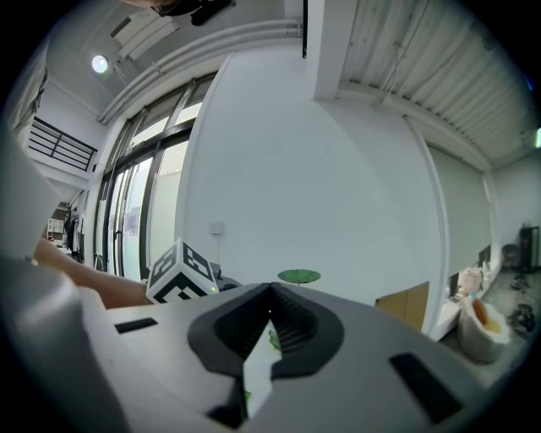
Which is closer to the camera if you compare the spot at pixel 243,304 and the spot at pixel 317,123? Answer in a sentence. -> The spot at pixel 243,304 is in front.
What's the z-distance of the spot at pixel 226,236 from the camera in centimeters? Answer in a sentence. -> I'd estimate 80.6 cm.
Depth to the spot at pixel 356,218, please. (Unit: centimeters) Answer in a sentence. -> It's 73.9 cm away.
What's the camera depth reading for the spot at pixel 387,233 in centimeters? Tell me briefly. -> Somewhere near 69.9 cm.
